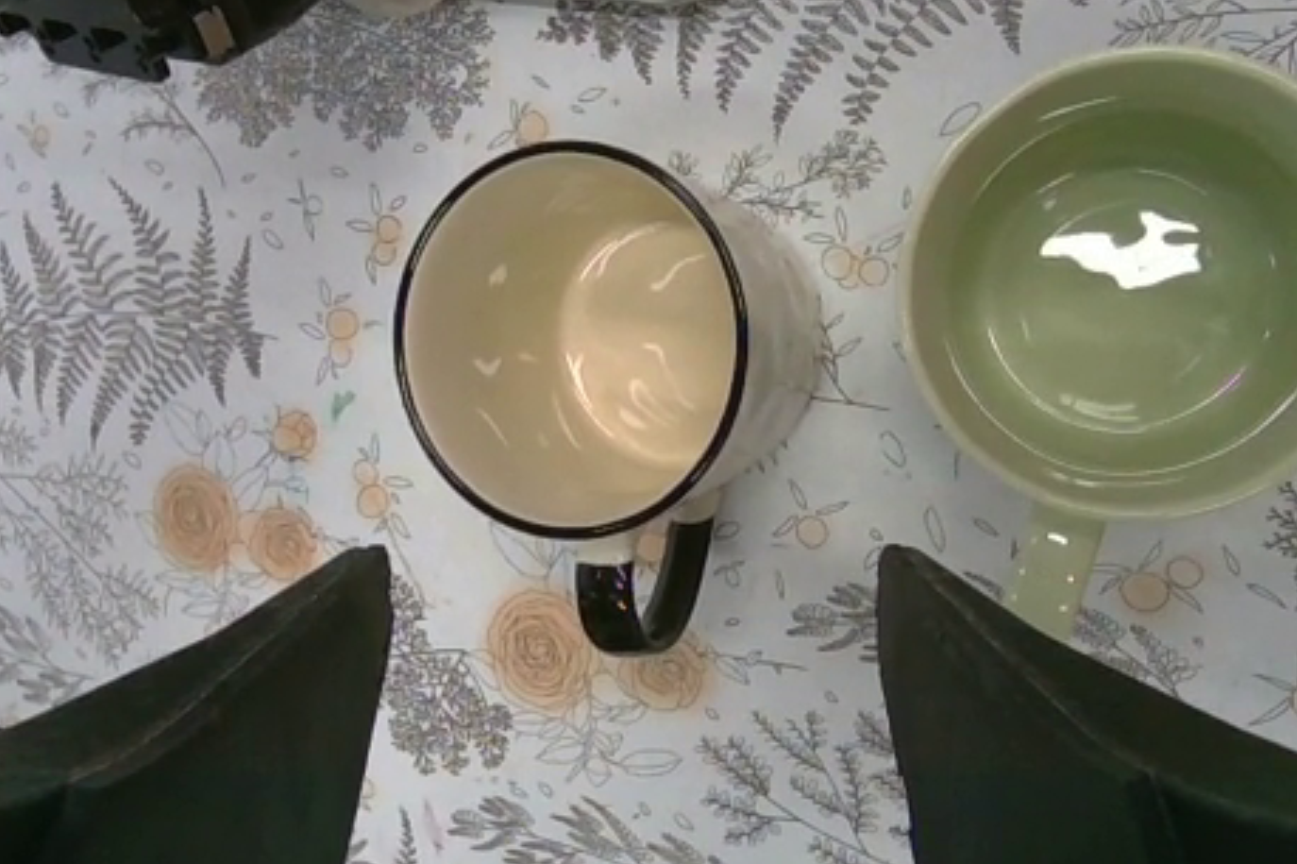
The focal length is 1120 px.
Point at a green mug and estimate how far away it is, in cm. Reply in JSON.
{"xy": [1153, 273], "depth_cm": 27.7}
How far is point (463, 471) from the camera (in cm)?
26.6
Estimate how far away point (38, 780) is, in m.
0.072
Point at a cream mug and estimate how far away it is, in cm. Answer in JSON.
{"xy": [604, 330], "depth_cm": 33.5}
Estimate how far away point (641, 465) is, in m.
0.328
